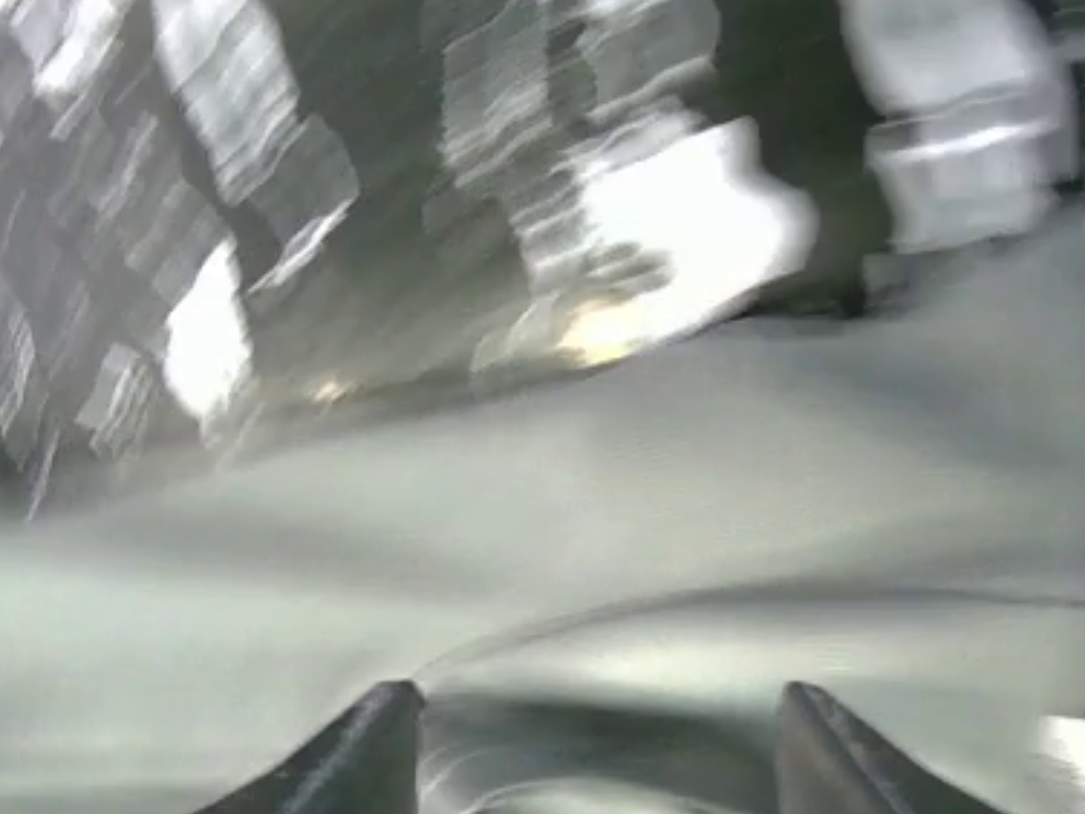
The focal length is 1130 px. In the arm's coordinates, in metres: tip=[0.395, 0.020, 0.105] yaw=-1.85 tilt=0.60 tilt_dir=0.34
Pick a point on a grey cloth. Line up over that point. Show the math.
Grey cloth: at (907, 512)
Where the gripper would land: (772, 485)
Error right in the image ≈ 0.028 m
Error up in the image ≈ -0.002 m
Image right, in the arm's axes = (cos(yaw), sin(yaw)) = (cos(-1.85), sin(-1.85)) = (-0.276, -0.961)
Image up, in the arm's axes = (-sin(yaw), cos(yaw)) = (0.961, -0.276)
Move = error right × image right + error up × image up = 0.028 × (-0.276, -0.961) + (-0.002) × (0.961, -0.276) = (-0.010, -0.026) m
New position = tip + move = (0.395, 0.020) + (-0.010, -0.026) = (0.385, -0.006) m
Distance to move = √((-0.010)² + (-0.026)²) = 0.028 m
Lined up to begin with (within 0.02 m)? 0.028 ≥ 0.02, so no
